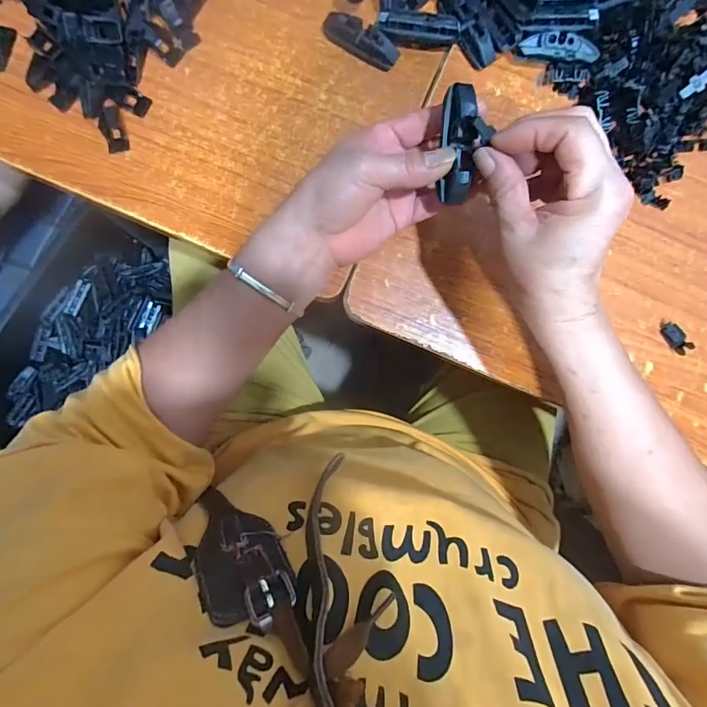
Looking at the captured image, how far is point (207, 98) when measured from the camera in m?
0.380

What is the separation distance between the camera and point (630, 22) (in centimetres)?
36.9

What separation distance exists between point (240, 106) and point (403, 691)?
43.7 centimetres

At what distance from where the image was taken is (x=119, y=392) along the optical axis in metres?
0.277

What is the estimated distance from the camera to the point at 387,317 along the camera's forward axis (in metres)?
0.373

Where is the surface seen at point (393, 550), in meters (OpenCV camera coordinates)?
(0.023, 0.113, 0.244)

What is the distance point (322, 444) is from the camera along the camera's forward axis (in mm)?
387

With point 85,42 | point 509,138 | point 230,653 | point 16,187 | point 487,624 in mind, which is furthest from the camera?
point 16,187

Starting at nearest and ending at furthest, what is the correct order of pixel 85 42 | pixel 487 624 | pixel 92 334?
1. pixel 487 624
2. pixel 85 42
3. pixel 92 334

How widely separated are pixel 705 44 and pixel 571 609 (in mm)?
477

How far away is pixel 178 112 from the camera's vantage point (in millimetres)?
382

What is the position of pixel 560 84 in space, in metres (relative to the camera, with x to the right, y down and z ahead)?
(0.188, -0.244, 0.380)

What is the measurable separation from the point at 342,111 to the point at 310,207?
0.160 meters

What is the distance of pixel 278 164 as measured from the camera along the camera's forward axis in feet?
1.247

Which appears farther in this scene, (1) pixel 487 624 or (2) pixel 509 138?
(2) pixel 509 138

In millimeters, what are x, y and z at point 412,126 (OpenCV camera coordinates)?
(42, -163, 300)

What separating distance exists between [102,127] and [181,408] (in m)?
0.274

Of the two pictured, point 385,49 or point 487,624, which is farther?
point 385,49

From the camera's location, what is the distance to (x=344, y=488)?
0.877ft

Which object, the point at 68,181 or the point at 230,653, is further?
the point at 68,181

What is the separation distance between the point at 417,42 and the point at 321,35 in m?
0.089

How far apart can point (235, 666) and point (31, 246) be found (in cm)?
88.2

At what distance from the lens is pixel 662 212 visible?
38.1 cm
